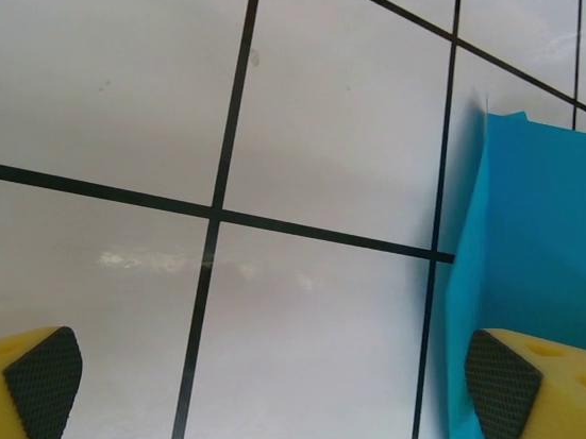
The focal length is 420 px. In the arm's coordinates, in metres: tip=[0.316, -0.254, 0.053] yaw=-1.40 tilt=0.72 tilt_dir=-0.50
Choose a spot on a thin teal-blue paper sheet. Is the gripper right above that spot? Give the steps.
Thin teal-blue paper sheet: pixel (530, 272)
Spot straight below the gripper: (204, 313)
Error right in the image ≈ 0.144 m
Error up in the image ≈ 0.008 m
Image right, in the arm's axes = (cos(yaw), sin(yaw)) = (cos(-1.40), sin(-1.40)) = (0.170, -0.985)
Image up, in the arm's axes = (-sin(yaw), cos(yaw)) = (0.985, 0.170)
Move = error right * image right + error up * image up = 0.144 * (0.170, -0.985) + 0.008 * (0.985, 0.170) = (0.032, -0.140) m
Goal = tip + move = (0.316, -0.254) + (0.032, -0.140) = (0.348, -0.394) m
Length of the move = sqrt(0.032^2 + (-0.140)^2) = 0.144 m
Lined up (within 0.02 m)? 0.144 >= 0.02, so no
